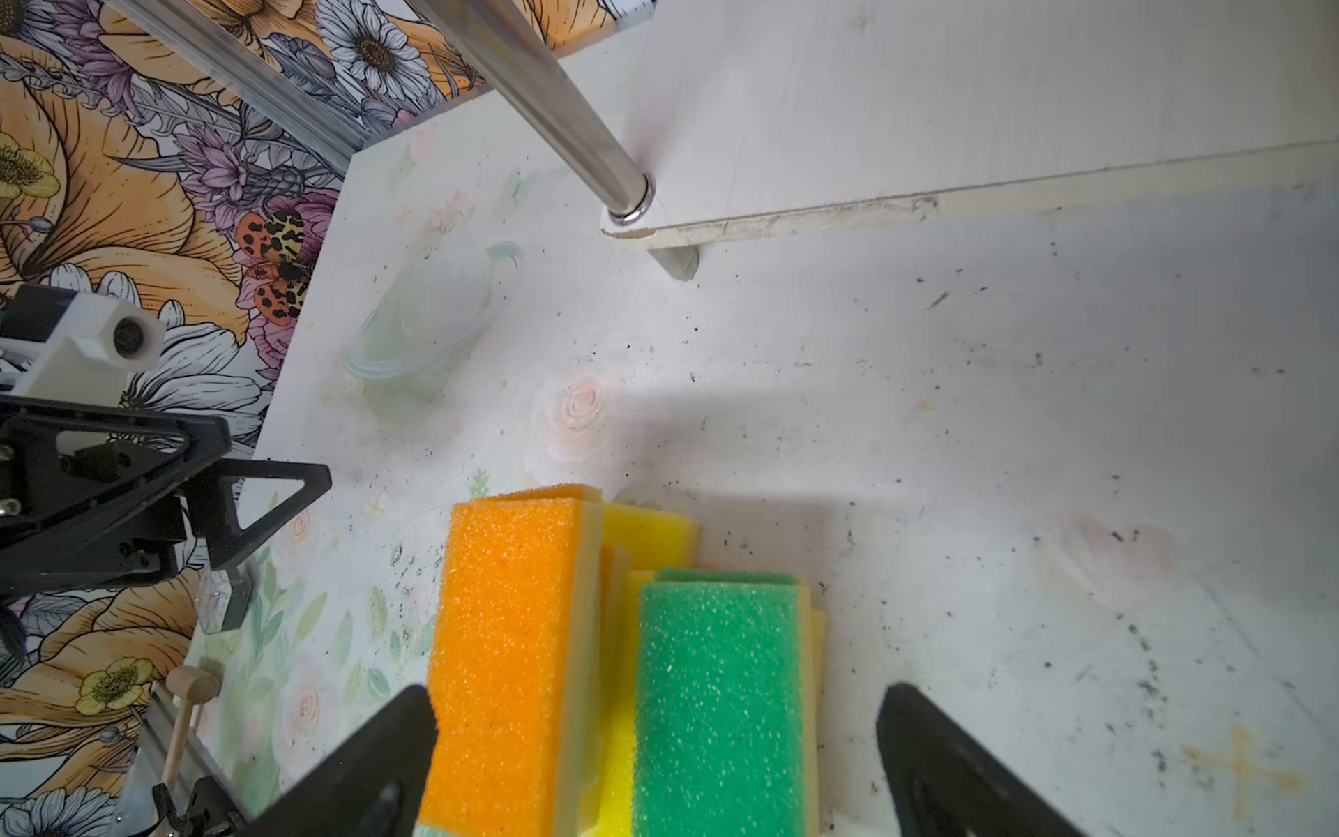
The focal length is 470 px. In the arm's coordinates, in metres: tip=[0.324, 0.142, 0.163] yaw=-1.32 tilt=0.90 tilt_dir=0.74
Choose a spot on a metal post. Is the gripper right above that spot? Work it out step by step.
Metal post: pixel (509, 42)
Going straight down, the gripper lands at: (790, 656)
Gap right in the picture ≈ -0.064 m
Gap up in the picture ≈ 0.207 m
Picture right, in the arm's axes = (cos(yaw), sin(yaw)) = (cos(-1.32), sin(-1.32)) = (0.248, -0.969)
Picture up, in the arm's axes = (-sin(yaw), cos(yaw)) = (0.969, 0.248)
Move = gap right * picture right + gap up * picture up = -0.064 * (0.248, -0.969) + 0.207 * (0.969, 0.248) = (0.185, 0.113) m
Target = tip + move = (0.324, 0.142) + (0.185, 0.113) = (0.509, 0.255) m
Distance to move = sqrt(0.185^2 + 0.113^2) = 0.217 m
Lined up (within 0.02 m)? 0.217 >= 0.02, so no
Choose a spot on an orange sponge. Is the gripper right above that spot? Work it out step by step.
Orange sponge: pixel (513, 649)
Going straight down, the gripper lands at: (790, 656)
Gap right in the picture ≈ -0.092 m
Gap up in the picture ≈ 0.001 m
Picture right, in the arm's axes = (cos(yaw), sin(yaw)) = (cos(-1.32), sin(-1.32)) = (0.248, -0.969)
Picture up, in the arm's axes = (-sin(yaw), cos(yaw)) = (0.969, 0.248)
Move = gap right * picture right + gap up * picture up = -0.092 * (0.248, -0.969) + 0.001 * (0.969, 0.248) = (-0.022, 0.089) m
Target = tip + move = (0.324, 0.142) + (-0.022, 0.089) = (0.302, 0.231) m
Distance to move = sqrt((-0.022)^2 + 0.089^2) = 0.092 m
Lined up (within 0.02 m)? 0.092 >= 0.02, so no
